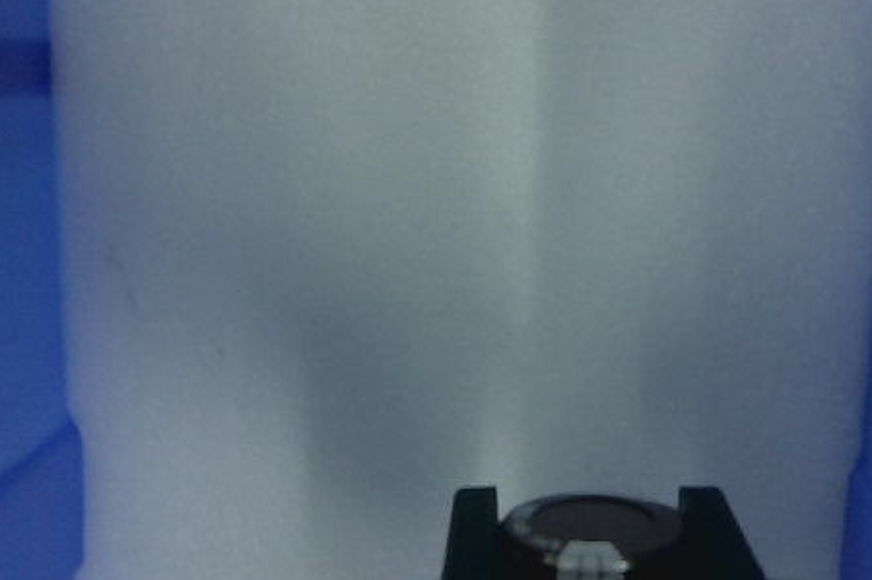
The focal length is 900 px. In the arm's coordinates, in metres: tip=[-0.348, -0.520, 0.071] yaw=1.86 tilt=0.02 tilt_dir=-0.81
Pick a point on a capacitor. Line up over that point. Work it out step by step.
Capacitor: pixel (591, 577)
Going straight down, the gripper lands at: (589, 542)
Error right in the image ≈ -0.001 m
Error up in the image ≈ 0.013 m (measured in the arm's xy plane; from this camera angle, the point appears below the landing spot)
Image right, in the arm's axes = (cos(yaw), sin(yaw)) = (cos(1.86), sin(1.86)) = (-0.285, 0.958)
Image up, in the arm's axes = (-sin(yaw), cos(yaw)) = (-0.958, -0.285)
Move = error right · image right + error up · image up = -0.001 · (-0.285, 0.958) + 0.013 · (-0.958, -0.285) = (-0.012, -0.005) m
Target = tip + move = (-0.348, -0.520) + (-0.012, -0.005) = (-0.360, -0.525) m
Length of the move = √((-0.012)² + (-0.005)²) = 0.013 m
Lined up before moving (within 0.02 m)? 0.013 < 0.02, so yes
